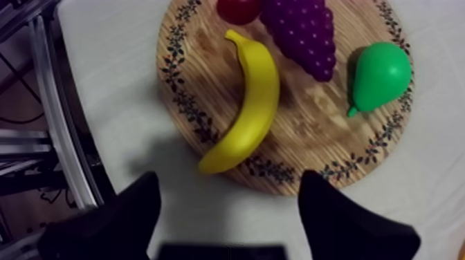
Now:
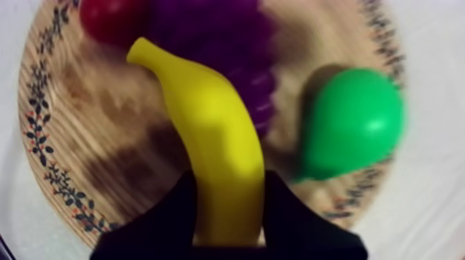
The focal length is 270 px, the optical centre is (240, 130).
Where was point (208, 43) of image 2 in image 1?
[302, 18]
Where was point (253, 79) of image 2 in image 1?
[325, 40]
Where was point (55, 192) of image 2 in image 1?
[180, 111]
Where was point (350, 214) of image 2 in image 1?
[386, 144]
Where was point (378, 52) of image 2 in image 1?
[393, 40]
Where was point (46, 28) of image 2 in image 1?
[183, 5]
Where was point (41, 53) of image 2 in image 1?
[179, 20]
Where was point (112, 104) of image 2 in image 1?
[232, 57]
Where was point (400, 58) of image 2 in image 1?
[408, 44]
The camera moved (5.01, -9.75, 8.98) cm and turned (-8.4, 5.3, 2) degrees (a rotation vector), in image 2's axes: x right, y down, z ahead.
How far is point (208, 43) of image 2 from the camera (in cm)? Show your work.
In image 1: (302, 18)
Lens distortion: too large to triangulate
Depth by eye ~ 13.3 cm
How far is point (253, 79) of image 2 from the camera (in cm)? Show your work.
In image 1: (325, 40)
Lens distortion: too large to triangulate
Depth by eye ~ 14.2 cm
